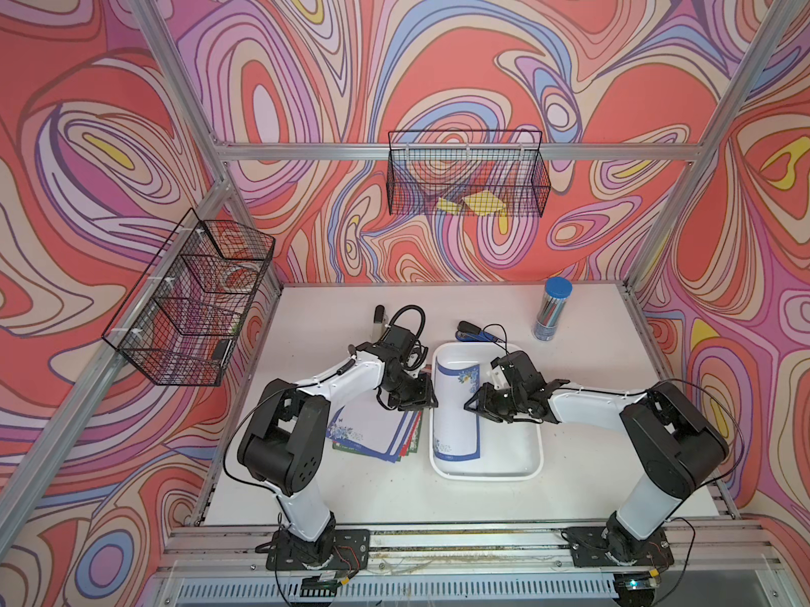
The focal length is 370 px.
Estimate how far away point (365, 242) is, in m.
1.149
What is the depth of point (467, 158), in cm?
90.7
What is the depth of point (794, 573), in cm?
70.9
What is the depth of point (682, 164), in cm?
95.0
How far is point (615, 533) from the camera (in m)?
0.660
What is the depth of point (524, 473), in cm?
84.6
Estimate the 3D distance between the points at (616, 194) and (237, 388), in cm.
118.6
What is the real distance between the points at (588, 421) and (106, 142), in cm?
93.5
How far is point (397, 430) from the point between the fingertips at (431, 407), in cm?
10.3
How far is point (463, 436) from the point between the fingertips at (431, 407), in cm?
10.3
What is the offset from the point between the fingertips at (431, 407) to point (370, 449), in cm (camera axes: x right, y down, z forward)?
-14.3, 9.5, -1.7
